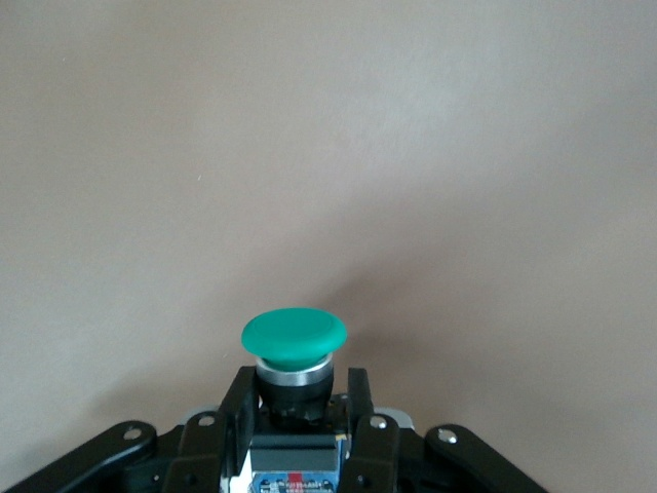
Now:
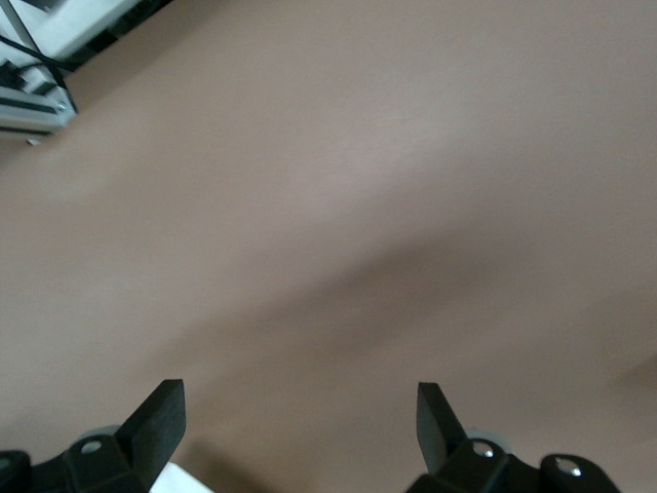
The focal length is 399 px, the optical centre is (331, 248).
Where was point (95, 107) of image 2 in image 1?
out of view
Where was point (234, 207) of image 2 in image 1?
[312, 15]
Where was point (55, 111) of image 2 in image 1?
out of view
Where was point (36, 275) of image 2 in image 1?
[28, 173]
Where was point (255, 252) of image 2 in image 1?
[347, 79]
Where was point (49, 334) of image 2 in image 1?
[55, 258]
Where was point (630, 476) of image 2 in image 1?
out of view
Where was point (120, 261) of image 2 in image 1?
[147, 130]
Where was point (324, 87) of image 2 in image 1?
out of view
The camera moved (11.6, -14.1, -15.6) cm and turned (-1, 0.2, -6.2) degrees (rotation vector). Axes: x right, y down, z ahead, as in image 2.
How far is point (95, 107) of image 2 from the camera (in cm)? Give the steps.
In image 1: out of view, so can't triangulate
Depth ~ 46.1 cm
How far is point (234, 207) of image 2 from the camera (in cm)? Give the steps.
In image 1: (312, 15)
Lens distortion: small
With the camera's turn undone = (312, 15) rotated by (1, -0.2, 6.2) degrees = (336, 5)
Parallax in y = 5 - 207 = -202 px
Pixels from centre = 5 - 248 = -243 px
Depth = (focal length * move down - pixels from centre * move ahead) / parallax = (399 * (-14.1) - (-243) * (-15.6)) / (-202) = (-5625.9 - 3790.8) / (-202) = -9416.7 / (-202) = 46.6 cm
